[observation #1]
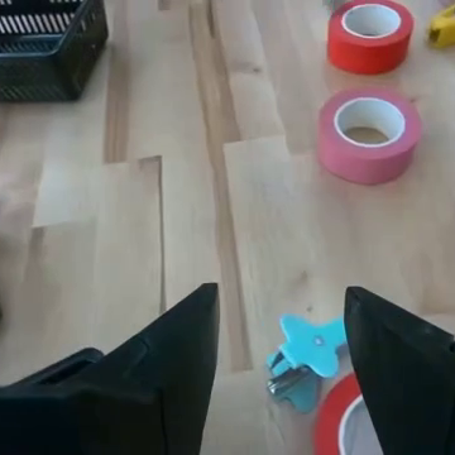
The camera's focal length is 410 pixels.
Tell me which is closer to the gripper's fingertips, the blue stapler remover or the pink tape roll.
The blue stapler remover

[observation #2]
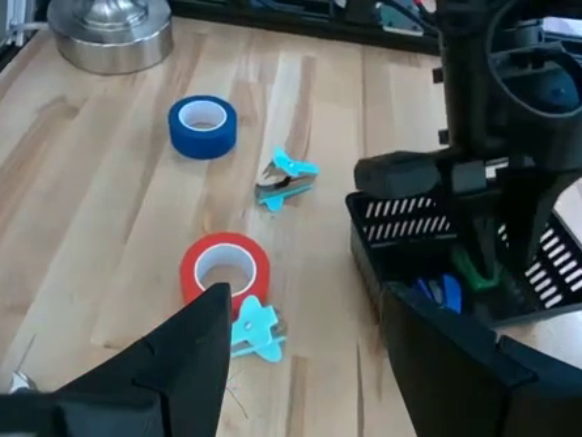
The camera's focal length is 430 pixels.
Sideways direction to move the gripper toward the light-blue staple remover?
Left

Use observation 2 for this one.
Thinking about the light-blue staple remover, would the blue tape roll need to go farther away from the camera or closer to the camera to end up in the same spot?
Closer

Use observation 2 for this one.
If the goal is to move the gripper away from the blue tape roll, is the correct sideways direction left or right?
Right

